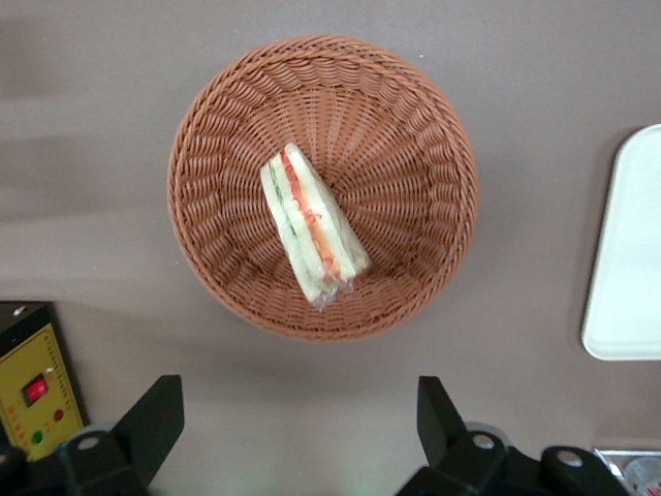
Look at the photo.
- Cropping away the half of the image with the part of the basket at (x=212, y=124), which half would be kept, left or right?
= right
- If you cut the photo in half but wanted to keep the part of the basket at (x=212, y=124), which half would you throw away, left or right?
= right
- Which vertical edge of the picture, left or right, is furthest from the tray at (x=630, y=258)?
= left
